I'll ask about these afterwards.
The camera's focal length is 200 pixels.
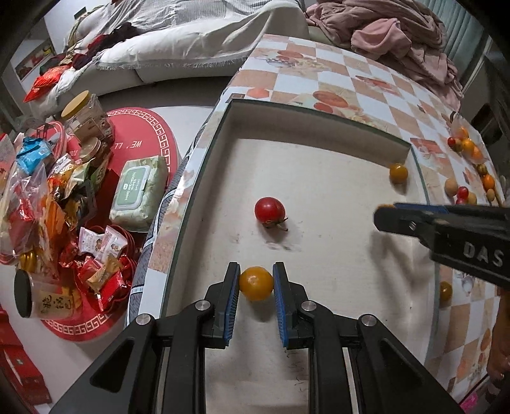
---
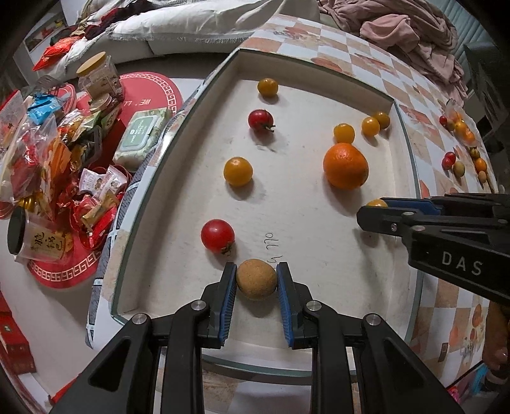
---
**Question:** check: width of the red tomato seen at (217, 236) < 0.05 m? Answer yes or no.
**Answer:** yes

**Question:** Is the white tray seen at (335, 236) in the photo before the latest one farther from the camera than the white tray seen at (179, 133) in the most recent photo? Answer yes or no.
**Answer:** yes

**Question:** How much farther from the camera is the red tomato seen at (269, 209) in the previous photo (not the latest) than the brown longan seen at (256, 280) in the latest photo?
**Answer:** 0.032 m

